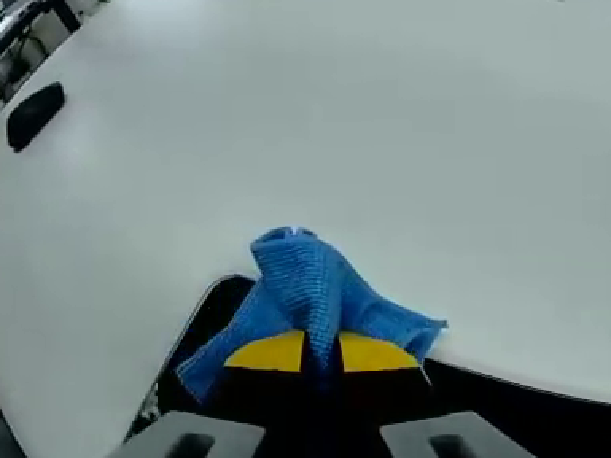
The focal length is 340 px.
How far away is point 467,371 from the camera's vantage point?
0.117 m

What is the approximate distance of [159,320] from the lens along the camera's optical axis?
0.161 meters

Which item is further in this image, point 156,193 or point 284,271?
point 156,193

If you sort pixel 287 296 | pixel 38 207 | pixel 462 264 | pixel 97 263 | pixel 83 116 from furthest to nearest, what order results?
pixel 83 116, pixel 38 207, pixel 97 263, pixel 462 264, pixel 287 296

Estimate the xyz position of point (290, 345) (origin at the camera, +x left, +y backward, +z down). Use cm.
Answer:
(0.4, -9.6, 3.5)

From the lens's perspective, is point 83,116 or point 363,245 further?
point 83,116

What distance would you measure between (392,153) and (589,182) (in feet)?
0.402

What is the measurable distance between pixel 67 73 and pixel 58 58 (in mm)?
138

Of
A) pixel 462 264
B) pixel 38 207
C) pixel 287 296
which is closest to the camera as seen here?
pixel 287 296

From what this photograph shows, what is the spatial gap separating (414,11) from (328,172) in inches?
7.35

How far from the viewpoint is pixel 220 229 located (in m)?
0.178

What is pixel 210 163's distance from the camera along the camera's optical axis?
202 mm

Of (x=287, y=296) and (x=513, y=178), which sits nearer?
(x=287, y=296)

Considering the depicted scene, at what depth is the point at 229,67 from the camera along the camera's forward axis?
247mm

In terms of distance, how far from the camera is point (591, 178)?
14.0cm

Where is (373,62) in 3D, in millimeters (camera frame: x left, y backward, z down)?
(-49, -214, -117)

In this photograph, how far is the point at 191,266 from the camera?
0.171 metres

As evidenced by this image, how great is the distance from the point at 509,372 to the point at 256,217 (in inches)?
5.74

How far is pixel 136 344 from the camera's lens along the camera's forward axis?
0.157 m

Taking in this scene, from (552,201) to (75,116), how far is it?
414 mm

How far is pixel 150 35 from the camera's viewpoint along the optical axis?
0.325m

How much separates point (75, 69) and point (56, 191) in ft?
0.831

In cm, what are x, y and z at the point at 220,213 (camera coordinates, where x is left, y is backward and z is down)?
(4.7, -18.3, -0.8)
